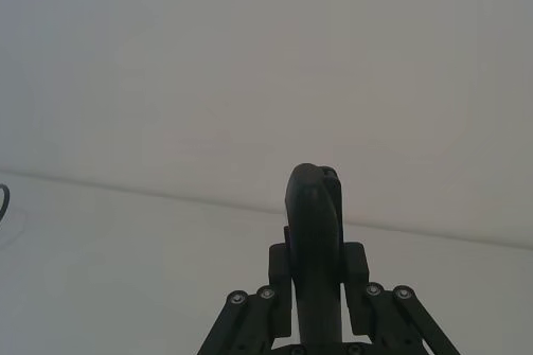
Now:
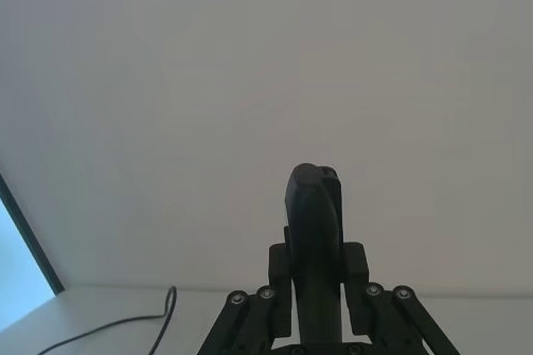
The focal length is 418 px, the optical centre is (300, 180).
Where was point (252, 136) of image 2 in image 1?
[142, 3]
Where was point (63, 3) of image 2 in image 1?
out of view
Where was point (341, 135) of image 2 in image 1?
[244, 28]
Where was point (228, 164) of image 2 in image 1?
[104, 31]
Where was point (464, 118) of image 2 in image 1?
[370, 42]
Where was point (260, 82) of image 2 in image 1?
out of view
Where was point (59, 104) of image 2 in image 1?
out of view
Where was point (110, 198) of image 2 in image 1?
out of view
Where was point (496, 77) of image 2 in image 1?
[409, 9]
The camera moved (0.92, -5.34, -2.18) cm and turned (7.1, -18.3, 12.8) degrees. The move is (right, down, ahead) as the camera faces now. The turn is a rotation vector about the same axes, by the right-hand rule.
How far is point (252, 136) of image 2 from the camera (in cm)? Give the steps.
Same point in image 1: (142, 3)
Lens distortion: small
With the camera's turn undone = (142, 3) rotated by (-7.1, 18.3, -12.8) degrees = (259, 92)
Parallax in y = 92 - 136 = -44 px
Pixels from centre = 92 - 180 = -88 px
Depth = (focal length * move down - pixels from centre * move ahead) / parallax = (418 * (-5.34) - (-88) * (-2.18)) / (-44) = (-2232.12 - 191.84) / (-44) = -2423.96 / (-44) = 55.1 cm
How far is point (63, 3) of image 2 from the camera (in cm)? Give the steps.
Same point in image 1: out of view, so can't triangulate
Estimated depth ~ 59.5 cm
